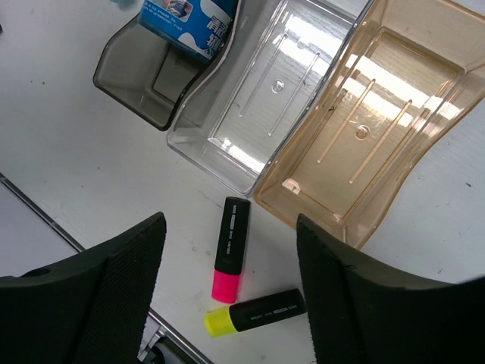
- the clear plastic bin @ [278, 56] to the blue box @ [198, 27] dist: 7.4 cm
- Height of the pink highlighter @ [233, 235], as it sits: 1.6 cm
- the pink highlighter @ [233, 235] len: 10.5 cm
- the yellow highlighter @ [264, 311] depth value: 28.3 cm
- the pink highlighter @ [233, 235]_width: 2.6 cm
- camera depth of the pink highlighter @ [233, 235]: 28.1 cm
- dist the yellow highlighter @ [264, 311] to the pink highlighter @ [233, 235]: 7.9 cm
